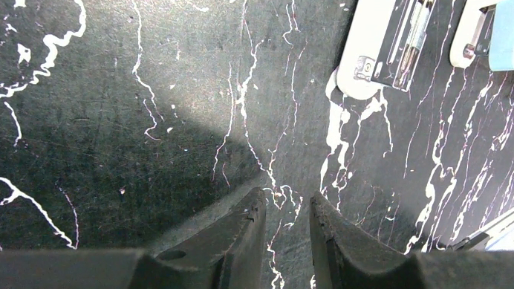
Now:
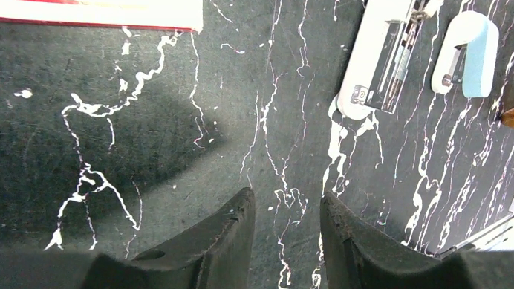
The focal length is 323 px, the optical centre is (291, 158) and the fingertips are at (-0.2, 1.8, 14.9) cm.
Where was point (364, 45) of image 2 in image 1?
[370, 5]
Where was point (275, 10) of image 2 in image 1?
out of view
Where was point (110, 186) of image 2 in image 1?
[24, 196]
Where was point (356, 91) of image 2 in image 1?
[361, 64]
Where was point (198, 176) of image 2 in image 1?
[155, 176]
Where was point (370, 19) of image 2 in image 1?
out of view
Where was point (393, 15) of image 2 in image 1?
out of view
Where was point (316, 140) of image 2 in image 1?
[311, 125]
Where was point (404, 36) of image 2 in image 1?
out of view
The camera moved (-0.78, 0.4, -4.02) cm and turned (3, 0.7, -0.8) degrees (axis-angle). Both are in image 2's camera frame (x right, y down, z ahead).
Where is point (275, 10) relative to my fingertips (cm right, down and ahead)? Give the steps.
Same point in image 1: out of view, so can't triangulate
Depth: about 16.3 cm
Right of the camera = (x - centre x) * depth / focal length = (275 - 291) * 16.3 / 323 = -0.8 cm
Down from the camera = (y - centre y) * depth / focal length = (10 - 158) * 16.3 / 323 = -7.5 cm
Offset = (right, down, depth) - fingertips = (-0.8, -7.5, 16.3) - (-0.2, 1.8, 14.9) = (-0.6, -9.3, 1.4) cm
If I closed now, would that point be between the fingertips? no
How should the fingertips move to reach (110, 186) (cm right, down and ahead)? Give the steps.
Same point in image 1: (24, 196)
Lens distortion: small
Corrected for the turn = (24, 196) rotated by (-3, -0.7, 0.8) degrees = (15, 210)
Disparity in x = 15 - 110 = -95 px
Pixels from centre = 15 - 291 = -276 px
Depth = (focal length * move right - pixels from centre * move ahead) / disparity = (323 * (-0.78) - (-276) * (-4.02)) / (-95) = (-251.94 - 1109.52) / (-95) = -1361.46 / (-95) = 14.3 cm
Right of the camera = (x - centre x) * depth / focal length = (110 - 291) * 14.3 / 323 = -8.0 cm
Down from the camera = (y - centre y) * depth / focal length = (186 - 158) * 14.3 / 323 = 1.2 cm
Offset = (right, down, depth) - fingertips = (-8.0, 1.2, 14.3) - (-0.2, 1.8, 14.9) = (-7.8, -0.6, -0.6) cm
If I closed now, would that point be between the fingertips? no
